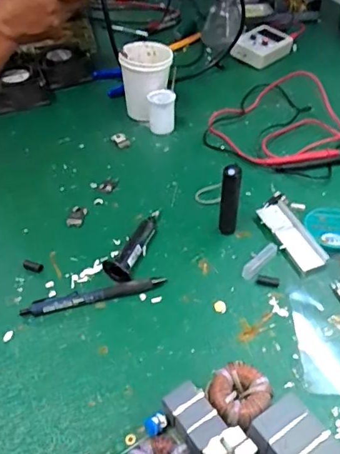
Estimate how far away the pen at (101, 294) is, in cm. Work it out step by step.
Edge pixels: (19, 312), (166, 279)
Real size across the line of sight ≈ 14.5 cm
Size in pixels = √((166 - 19)² + (312 - 279)²) = 151 px
Focal length ≈ 480 px
Depth = focal length × real size / size in pixels = 480 × 14.5 / 151 = 46.1 cm
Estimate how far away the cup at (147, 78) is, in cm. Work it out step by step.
Edge pixels: (145, 41), (145, 122)
Real size across the line of sight ≈ 11.8 cm
Size in pixels = 122 - 41 = 81 px
Depth = focal length × real size / size in pixels = 480 × 11.8 / 81 = 69.9 cm
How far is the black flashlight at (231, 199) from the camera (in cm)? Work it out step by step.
Edge pixels: (233, 164), (226, 235)
Real size across the line of sight ≈ 7.6 cm
Size in pixels = √((233 - 226)² + (235 - 164)²) = 71 px
Depth = focal length × real size / size in pixels = 480 × 7.6 / 71 = 51.4 cm
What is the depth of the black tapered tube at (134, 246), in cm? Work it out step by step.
Edge pixels: (159, 212), (104, 271)
Real size across the line of sight ≈ 8.6 cm
Size in pixels = √((159 - 104)² + (271 - 212)²) = 81 px
Depth = focal length × real size / size in pixels = 480 × 8.6 / 81 = 51.0 cm
